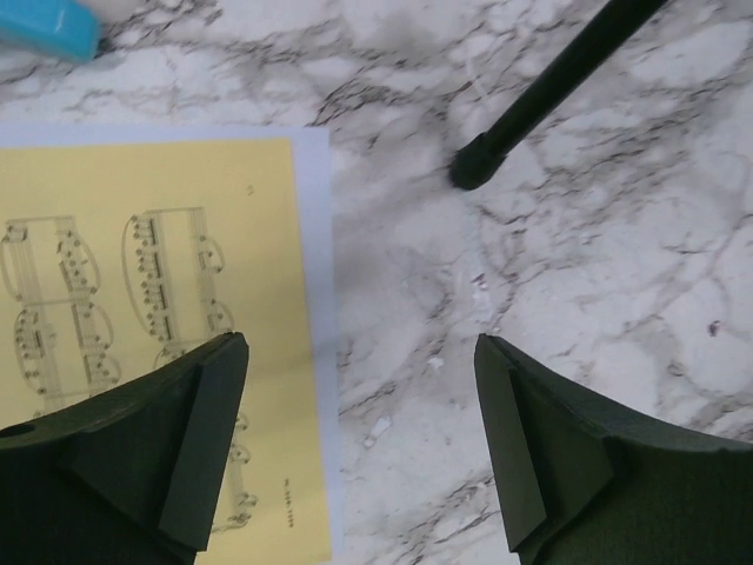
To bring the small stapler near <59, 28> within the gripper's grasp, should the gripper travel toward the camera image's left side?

yes

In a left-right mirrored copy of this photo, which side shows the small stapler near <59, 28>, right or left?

right

